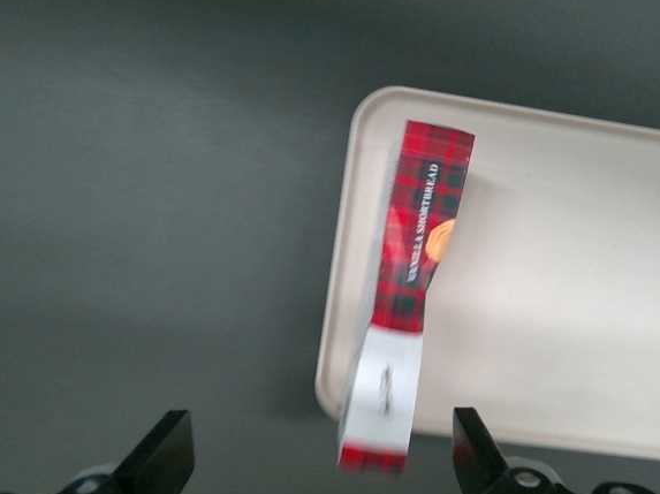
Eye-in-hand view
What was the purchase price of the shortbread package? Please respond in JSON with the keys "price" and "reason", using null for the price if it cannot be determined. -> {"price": null, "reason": "The price cannot be determined from the photo."}
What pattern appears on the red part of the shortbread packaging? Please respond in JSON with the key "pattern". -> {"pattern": "plaid (tartan)"}
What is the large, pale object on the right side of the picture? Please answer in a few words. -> A cream-coloured tray
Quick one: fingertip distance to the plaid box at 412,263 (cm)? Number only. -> 11.8
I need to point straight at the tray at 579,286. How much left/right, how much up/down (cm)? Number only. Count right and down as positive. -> [20.7, -0.2]
